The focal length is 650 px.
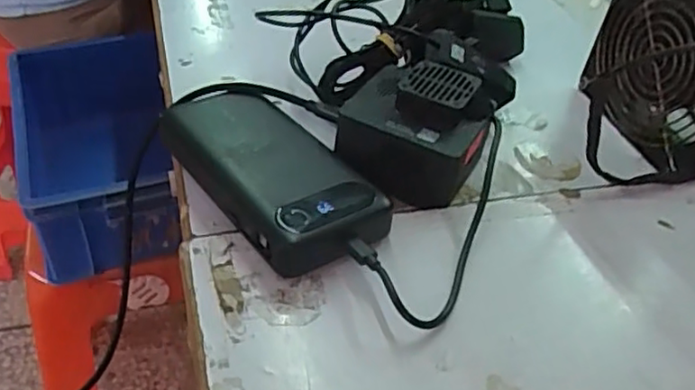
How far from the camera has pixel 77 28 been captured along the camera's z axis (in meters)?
0.942

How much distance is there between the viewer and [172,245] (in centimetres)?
73.6

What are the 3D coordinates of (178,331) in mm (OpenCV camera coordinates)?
(-334, 270, 1250)

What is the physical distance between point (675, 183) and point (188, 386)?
970 millimetres

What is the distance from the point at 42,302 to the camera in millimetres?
720

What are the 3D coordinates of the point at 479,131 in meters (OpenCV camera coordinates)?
(0.075, -0.037, 0.384)

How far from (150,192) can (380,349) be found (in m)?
0.422

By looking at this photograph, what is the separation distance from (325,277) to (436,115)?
0.117 m

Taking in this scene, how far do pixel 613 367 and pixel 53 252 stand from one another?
562 millimetres

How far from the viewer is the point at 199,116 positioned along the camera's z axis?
0.389m

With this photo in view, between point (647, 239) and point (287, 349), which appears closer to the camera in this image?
point (287, 349)

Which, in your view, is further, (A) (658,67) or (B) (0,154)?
(B) (0,154)

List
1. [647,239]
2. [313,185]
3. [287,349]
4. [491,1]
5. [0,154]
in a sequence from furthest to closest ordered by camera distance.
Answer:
1. [0,154]
2. [491,1]
3. [647,239]
4. [313,185]
5. [287,349]

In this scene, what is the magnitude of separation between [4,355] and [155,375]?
302mm

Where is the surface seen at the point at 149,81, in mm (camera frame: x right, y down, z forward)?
(-279, -159, 879)

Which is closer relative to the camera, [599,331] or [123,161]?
[599,331]

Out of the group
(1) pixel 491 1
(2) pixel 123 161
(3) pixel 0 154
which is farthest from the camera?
(3) pixel 0 154

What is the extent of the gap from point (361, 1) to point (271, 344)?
10.62 inches

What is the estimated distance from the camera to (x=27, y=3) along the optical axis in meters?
0.920

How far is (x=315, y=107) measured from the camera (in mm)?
415

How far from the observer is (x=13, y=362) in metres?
1.186

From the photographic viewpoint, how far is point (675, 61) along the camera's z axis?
0.422m

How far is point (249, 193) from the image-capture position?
1.091 feet
